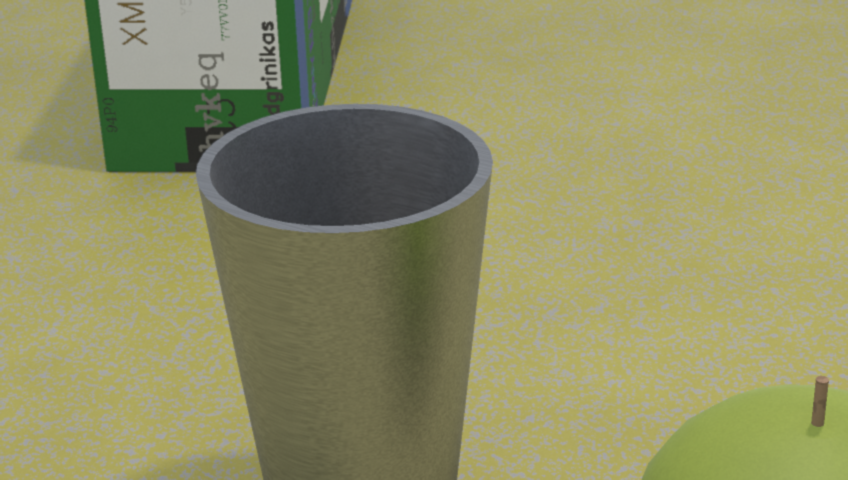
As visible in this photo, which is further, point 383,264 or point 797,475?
point 383,264

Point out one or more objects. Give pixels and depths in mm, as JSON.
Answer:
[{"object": "cup", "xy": [350, 297], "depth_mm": 349}]

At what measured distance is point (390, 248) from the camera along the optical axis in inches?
13.55

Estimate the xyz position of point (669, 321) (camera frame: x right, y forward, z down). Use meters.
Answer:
(0.072, 0.485, 0.024)

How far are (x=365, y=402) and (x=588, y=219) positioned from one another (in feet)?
0.635

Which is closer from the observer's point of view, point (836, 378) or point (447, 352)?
point (447, 352)

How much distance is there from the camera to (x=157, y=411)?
0.450 meters

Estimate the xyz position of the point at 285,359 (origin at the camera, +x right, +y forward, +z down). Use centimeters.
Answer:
(-3.0, 36.3, 2.6)

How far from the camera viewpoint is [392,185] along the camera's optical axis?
40.1 cm

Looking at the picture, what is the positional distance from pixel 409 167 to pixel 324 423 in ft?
0.221

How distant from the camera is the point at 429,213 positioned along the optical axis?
0.346 metres

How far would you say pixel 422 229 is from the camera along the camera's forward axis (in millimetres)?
345

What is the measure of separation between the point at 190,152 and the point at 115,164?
0.027 meters

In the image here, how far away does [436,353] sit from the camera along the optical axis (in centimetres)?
36.7

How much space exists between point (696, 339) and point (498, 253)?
7.7 centimetres

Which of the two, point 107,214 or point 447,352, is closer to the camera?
point 447,352

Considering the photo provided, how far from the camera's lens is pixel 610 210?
1.797 ft

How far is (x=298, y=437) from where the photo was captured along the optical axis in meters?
0.375
